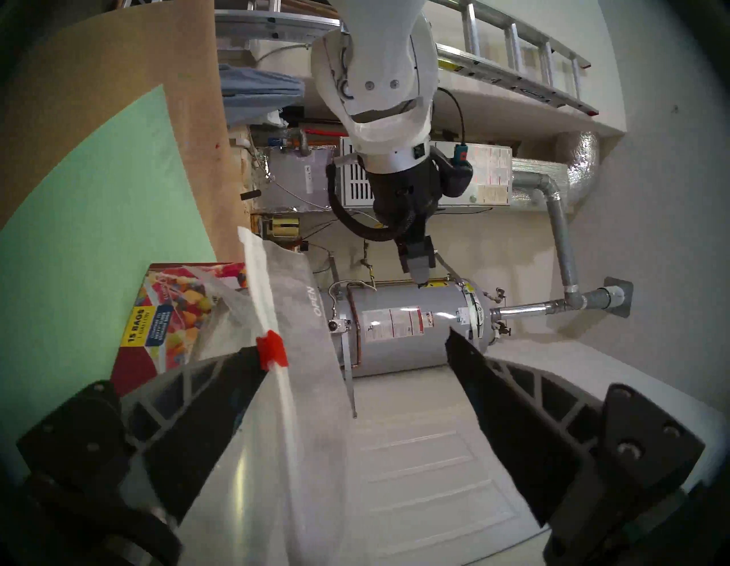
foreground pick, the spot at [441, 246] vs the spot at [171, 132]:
the spot at [171, 132]
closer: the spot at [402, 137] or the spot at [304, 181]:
the spot at [402, 137]
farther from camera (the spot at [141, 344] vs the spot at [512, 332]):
the spot at [512, 332]
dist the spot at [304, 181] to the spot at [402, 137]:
1366 millimeters
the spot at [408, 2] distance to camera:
145 millimeters
